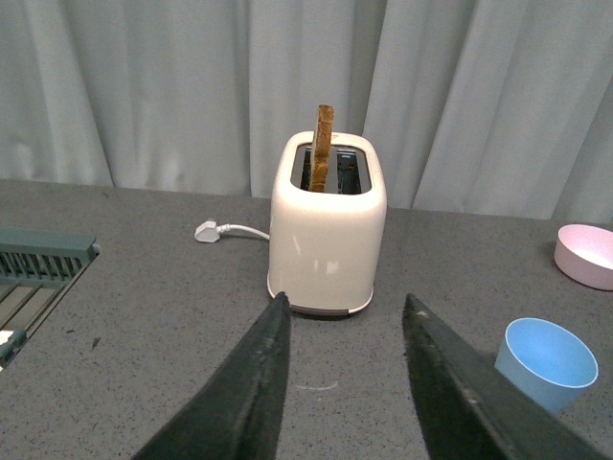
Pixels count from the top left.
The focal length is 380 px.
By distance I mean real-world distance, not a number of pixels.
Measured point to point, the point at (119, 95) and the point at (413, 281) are 58.2 cm apart.
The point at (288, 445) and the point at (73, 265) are 44.0 cm apart.
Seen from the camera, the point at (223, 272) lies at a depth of 54.4 cm.
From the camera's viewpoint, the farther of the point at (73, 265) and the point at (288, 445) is the point at (73, 265).
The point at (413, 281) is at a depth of 55.1 cm.
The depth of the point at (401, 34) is 55.6 cm.
